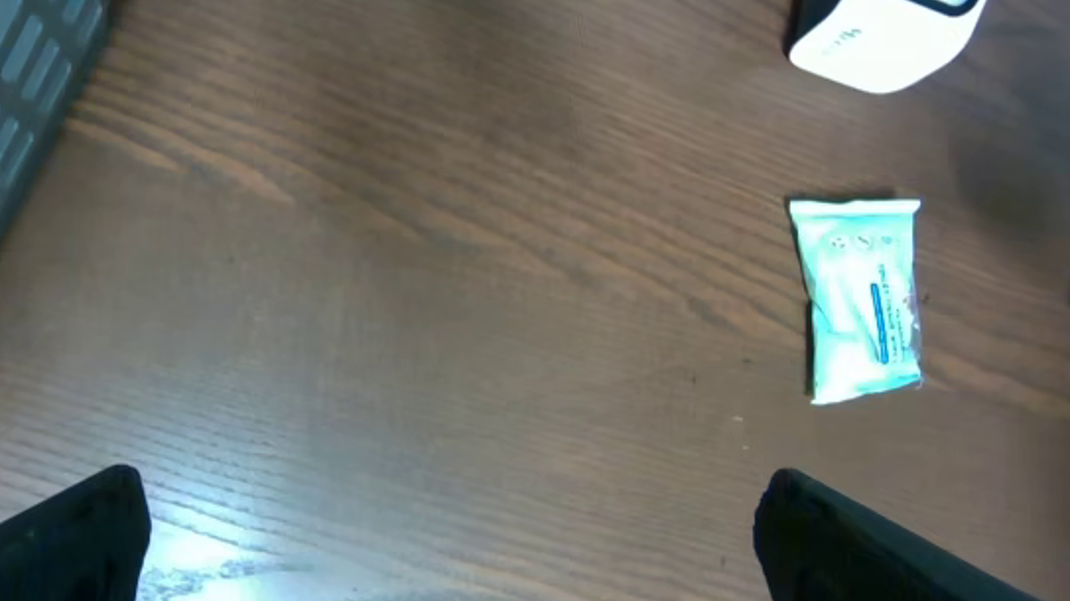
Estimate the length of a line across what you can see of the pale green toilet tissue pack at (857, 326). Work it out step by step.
True span ≈ 13.0 cm
Edge pixels: (855, 202), (859, 395)
Apparent span = √((859 − 855)² + (395 − 202)²) = 193 px
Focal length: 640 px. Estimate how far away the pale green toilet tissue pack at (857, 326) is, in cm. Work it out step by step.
Depth = focal length × true span ÷ apparent span = 640 × 13.0 ÷ 193 = 43.1 cm
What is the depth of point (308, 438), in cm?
34.3
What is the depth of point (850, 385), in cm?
41.9
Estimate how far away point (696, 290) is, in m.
0.401
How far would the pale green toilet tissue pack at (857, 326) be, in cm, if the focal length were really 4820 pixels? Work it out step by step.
Depth = focal length × true span ÷ apparent span = 4820 × 13.0 ÷ 193 = 324.7 cm
